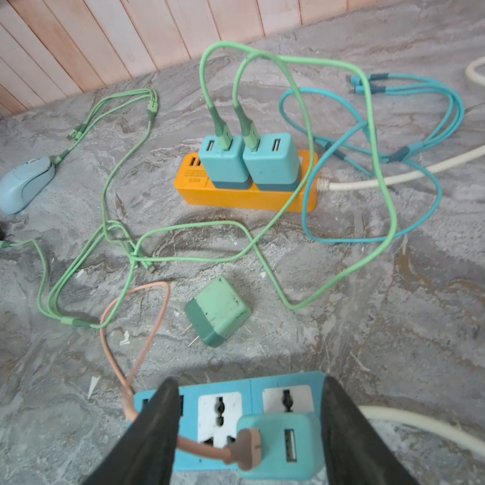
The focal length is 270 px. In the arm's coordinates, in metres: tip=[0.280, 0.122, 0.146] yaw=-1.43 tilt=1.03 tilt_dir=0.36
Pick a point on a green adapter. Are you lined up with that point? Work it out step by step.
Green adapter: pixel (217, 310)
Spot straight below the gripper: (305, 400)
Gap right in the image ≈ -0.071 m
Gap up in the image ≈ 0.064 m
Image right, in the arm's axes = (cos(yaw), sin(yaw)) = (cos(-1.43), sin(-1.43)) = (0.140, -0.990)
Image up, in the arm's axes = (-sin(yaw), cos(yaw)) = (0.990, 0.140)
Move = gap right * image right + gap up * image up = -0.071 * (0.140, -0.990) + 0.064 * (0.990, 0.140) = (0.053, 0.079) m
Target = tip + move = (0.280, 0.122) + (0.053, 0.079) = (0.333, 0.201) m
Distance to move = sqrt(0.053^2 + 0.079^2) = 0.095 m
Lined up (within 0.02 m)? 0.095 >= 0.02, so no
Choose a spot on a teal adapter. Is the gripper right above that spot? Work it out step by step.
Teal adapter: pixel (273, 164)
Spot straight below the gripper: (305, 400)
Gap right in the image ≈ -0.006 m
Gap up in the image ≈ 0.159 m
Image right, in the arm's axes = (cos(yaw), sin(yaw)) = (cos(-1.43), sin(-1.43)) = (0.140, -0.990)
Image up, in the arm's axes = (-sin(yaw), cos(yaw)) = (0.990, 0.140)
Move = gap right * image right + gap up * image up = -0.006 * (0.140, -0.990) + 0.159 * (0.990, 0.140) = (0.157, 0.028) m
Target = tip + move = (0.280, 0.122) + (0.157, 0.028) = (0.437, 0.150) m
Distance to move = sqrt(0.157^2 + 0.028^2) = 0.159 m
Lined up (within 0.02 m)? 0.159 >= 0.02, so no
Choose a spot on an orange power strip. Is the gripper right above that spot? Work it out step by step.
Orange power strip: pixel (192, 184)
Spot straight below the gripper: (305, 400)
Gap right in the image ≈ -0.108 m
Gap up in the image ≈ 0.196 m
Image right, in the arm's axes = (cos(yaw), sin(yaw)) = (cos(-1.43), sin(-1.43)) = (0.140, -0.990)
Image up, in the arm's axes = (-sin(yaw), cos(yaw)) = (0.990, 0.140)
Move = gap right * image right + gap up * image up = -0.108 * (0.140, -0.990) + 0.196 * (0.990, 0.140) = (0.179, 0.134) m
Target = tip + move = (0.280, 0.122) + (0.179, 0.134) = (0.459, 0.256) m
Distance to move = sqrt(0.179^2 + 0.134^2) = 0.224 m
Lined up (within 0.02 m)? 0.224 >= 0.02, so no
